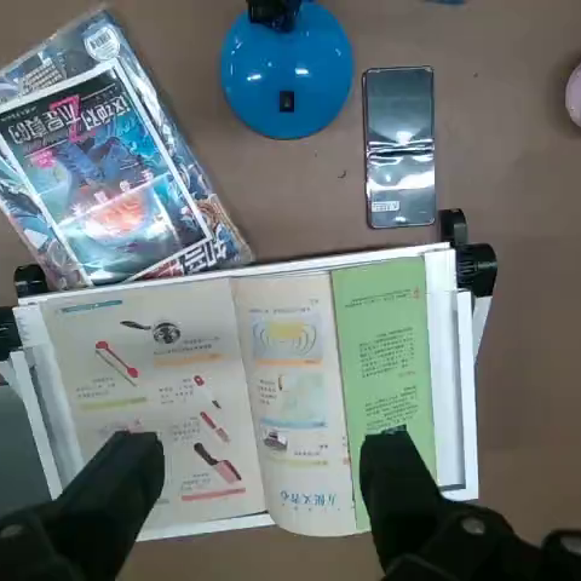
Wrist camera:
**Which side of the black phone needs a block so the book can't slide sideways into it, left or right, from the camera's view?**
left

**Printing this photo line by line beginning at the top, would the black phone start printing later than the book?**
no

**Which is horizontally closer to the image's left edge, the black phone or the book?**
the book

